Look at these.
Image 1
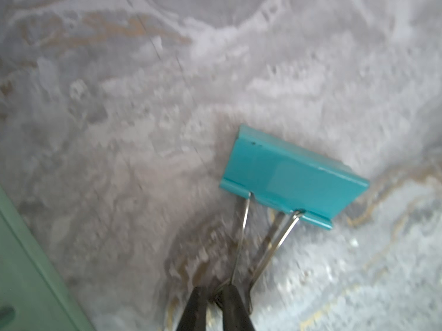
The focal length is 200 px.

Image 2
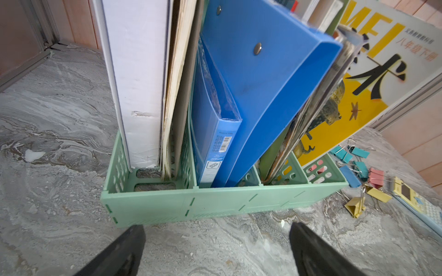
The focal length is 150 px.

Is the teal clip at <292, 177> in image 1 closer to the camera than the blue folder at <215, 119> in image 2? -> yes
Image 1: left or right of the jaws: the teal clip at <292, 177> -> right
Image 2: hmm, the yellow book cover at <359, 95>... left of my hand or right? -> right
